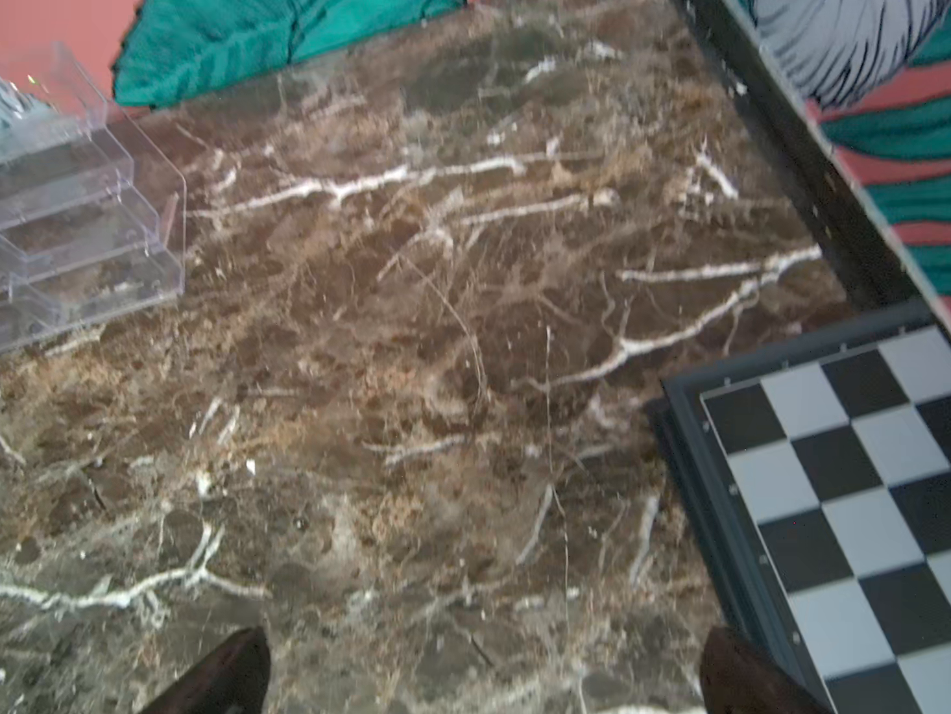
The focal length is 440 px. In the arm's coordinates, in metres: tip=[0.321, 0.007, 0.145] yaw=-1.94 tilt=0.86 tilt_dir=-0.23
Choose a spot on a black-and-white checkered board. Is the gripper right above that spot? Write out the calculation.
Black-and-white checkered board: pixel (914, 526)
Spot straight below the gripper: (518, 618)
Error right in the picture ≈ 0.164 m
Error up in the picture ≈ 0.034 m
Picture right, in the arm's axes = (cos(yaw), sin(yaw)) = (cos(-1.94), sin(-1.94)) = (-0.361, -0.933)
Picture up, in the arm's axes = (-sin(yaw), cos(yaw)) = (0.933, -0.361)
Move = error right · picture right + error up · picture up = 0.164 · (-0.361, -0.933) + 0.034 · (0.933, -0.361) = (-0.027, -0.165) m
Target = tip + move = (0.321, 0.007) + (-0.027, -0.165) = (0.294, -0.158) m
Length of the move = √((-0.027)² + (-0.165)²) = 0.167 m
Lined up (within 0.02 m)? 0.167 ≥ 0.02, so no
